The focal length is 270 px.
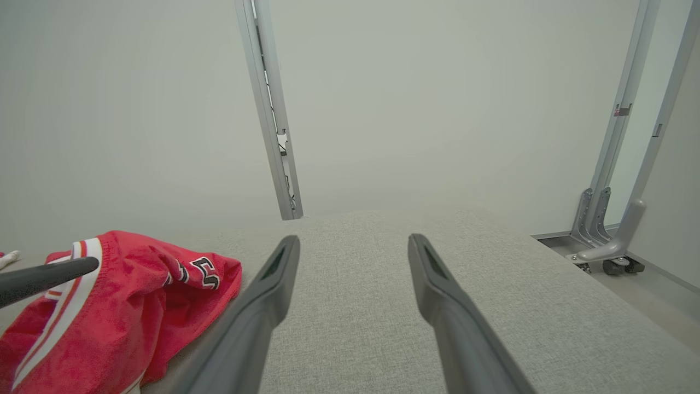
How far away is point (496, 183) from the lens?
2.760 ft

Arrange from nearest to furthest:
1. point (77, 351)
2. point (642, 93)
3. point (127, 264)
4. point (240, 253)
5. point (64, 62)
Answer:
point (77, 351) < point (127, 264) < point (240, 253) < point (64, 62) < point (642, 93)

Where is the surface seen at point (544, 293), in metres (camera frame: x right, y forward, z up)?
(0.220, 0.293, -0.110)

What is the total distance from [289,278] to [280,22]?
705 millimetres

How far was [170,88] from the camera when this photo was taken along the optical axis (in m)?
0.64

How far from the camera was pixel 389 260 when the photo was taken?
362mm

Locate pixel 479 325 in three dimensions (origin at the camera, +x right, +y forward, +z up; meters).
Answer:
(0.034, 0.067, -0.033)

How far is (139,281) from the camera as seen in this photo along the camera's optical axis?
200 millimetres

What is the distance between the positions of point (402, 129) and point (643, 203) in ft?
2.34

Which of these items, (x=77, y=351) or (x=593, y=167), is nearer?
(x=77, y=351)

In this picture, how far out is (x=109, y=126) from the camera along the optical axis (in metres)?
0.65

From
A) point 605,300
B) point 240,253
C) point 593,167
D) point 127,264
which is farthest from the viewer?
point 593,167

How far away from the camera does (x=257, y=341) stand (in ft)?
0.22

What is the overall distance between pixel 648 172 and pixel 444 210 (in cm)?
67.1

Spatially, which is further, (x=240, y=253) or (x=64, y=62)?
(x=64, y=62)

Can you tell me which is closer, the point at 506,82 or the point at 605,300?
the point at 605,300

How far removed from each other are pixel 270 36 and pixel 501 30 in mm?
585

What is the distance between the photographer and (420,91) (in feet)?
2.35

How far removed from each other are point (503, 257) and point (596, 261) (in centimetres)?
76.6

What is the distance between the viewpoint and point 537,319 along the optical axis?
260mm

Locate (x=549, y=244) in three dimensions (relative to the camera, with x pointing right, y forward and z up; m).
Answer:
(0.763, 0.992, -0.186)

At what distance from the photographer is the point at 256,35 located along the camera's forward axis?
2.056 feet

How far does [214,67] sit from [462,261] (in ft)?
2.22
